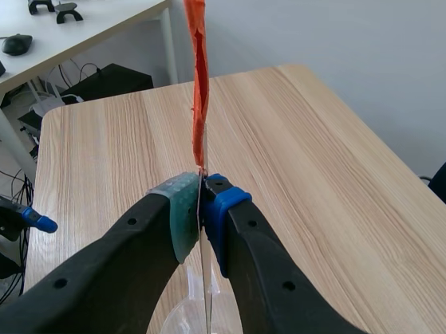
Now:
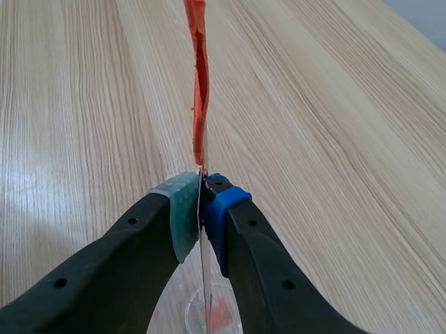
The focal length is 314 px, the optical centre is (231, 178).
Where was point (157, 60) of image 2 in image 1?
[177, 161]
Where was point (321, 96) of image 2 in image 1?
[300, 193]
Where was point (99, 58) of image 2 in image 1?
[133, 159]
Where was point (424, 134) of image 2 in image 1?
[377, 226]
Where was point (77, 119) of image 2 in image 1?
[118, 209]
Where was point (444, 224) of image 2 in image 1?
[386, 299]
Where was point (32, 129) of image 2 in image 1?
[84, 217]
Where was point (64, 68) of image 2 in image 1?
[107, 166]
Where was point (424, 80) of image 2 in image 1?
[380, 180]
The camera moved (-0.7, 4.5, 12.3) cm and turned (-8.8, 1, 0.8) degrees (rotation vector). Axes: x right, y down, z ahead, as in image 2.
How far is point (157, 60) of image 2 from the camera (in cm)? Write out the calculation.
Same point in image 1: (177, 161)
Lens distortion: small
With the camera's turn undone = (177, 161) rotated by (8.8, -1, -0.8) degrees = (170, 113)
Parallax in y = 113 - 60 = 53 px
Pixels from centre = 113 - 178 = -65 px
Depth = (focal length × move down - pixels from centre × move ahead) / parallax = (314 × 4.5 - (-65) × 12.3) / 53 = (1413 - (-799.5)) / 53 = 2212.5 / 53 = 41.7 cm
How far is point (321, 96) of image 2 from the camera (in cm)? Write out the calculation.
Same point in image 1: (300, 193)
Lens distortion: small
With the camera's turn undone = (300, 193) rotated by (8.8, -1, -0.8) degrees = (294, 144)
Parallax in y = 144 - 96 = 48 px
Pixels from centre = 144 - 178 = -34 px
Depth = (focal length × move down - pixels from centre × move ahead) / parallax = (314 × 4.5 - (-34) × 12.3) / 48 = (1413 - (-418.2)) / 48 = 1831.2 / 48 = 38.1 cm
